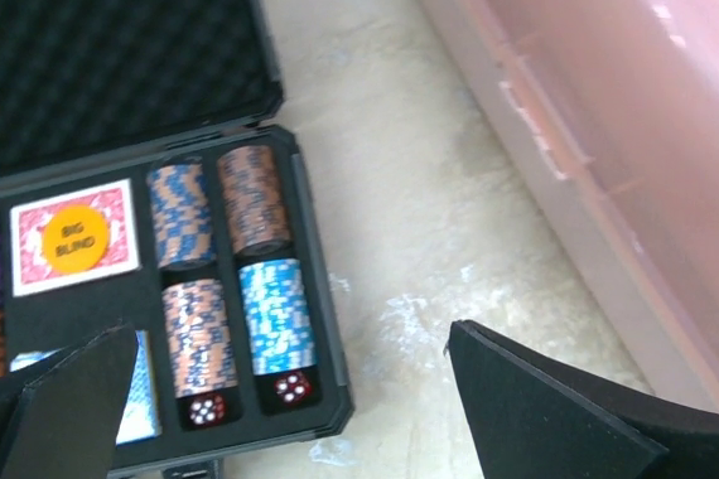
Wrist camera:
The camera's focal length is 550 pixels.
Which one is more in the foreground, the red deck or the pink plastic box? the pink plastic box
Can you estimate how wide the red deck actually is? Round it. Spell it out. four inches
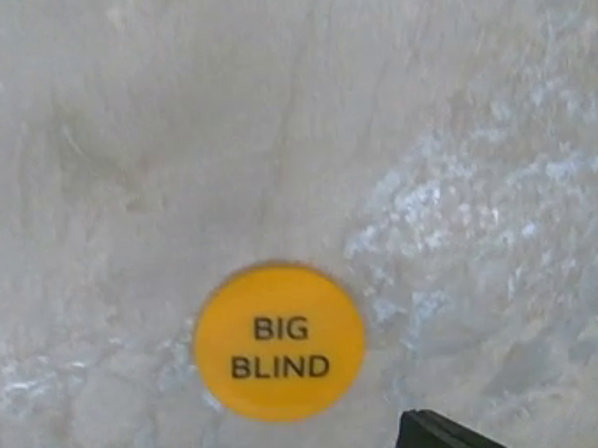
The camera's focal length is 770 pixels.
Can you estimate how wide the orange disc actually is? Round it. Spell it out. two inches
